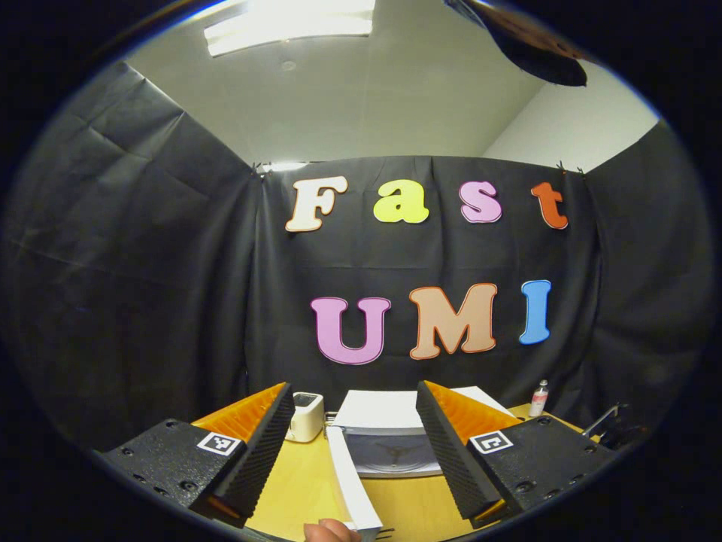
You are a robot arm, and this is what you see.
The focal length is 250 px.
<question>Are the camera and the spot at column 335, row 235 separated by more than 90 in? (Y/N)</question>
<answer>N</answer>
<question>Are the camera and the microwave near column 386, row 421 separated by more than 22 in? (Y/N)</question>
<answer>N</answer>
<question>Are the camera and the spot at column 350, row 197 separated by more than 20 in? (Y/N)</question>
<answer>Y</answer>
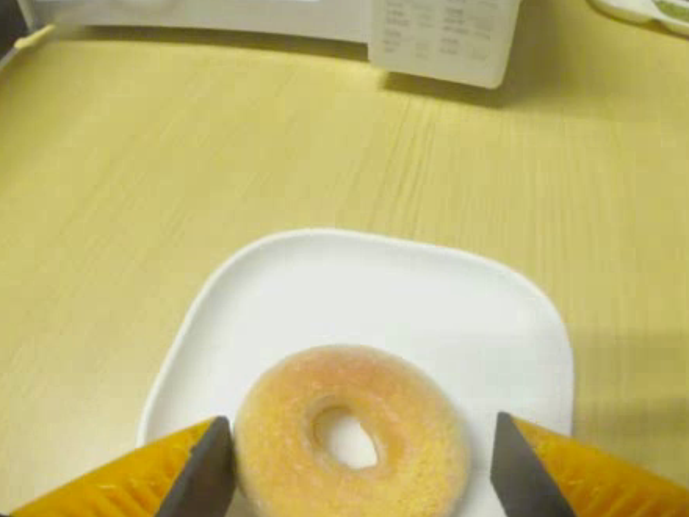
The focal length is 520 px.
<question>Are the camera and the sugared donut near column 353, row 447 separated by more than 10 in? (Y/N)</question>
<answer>N</answer>
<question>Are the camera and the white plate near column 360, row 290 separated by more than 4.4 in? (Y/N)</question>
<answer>Y</answer>
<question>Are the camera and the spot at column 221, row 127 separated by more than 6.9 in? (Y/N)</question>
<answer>Y</answer>
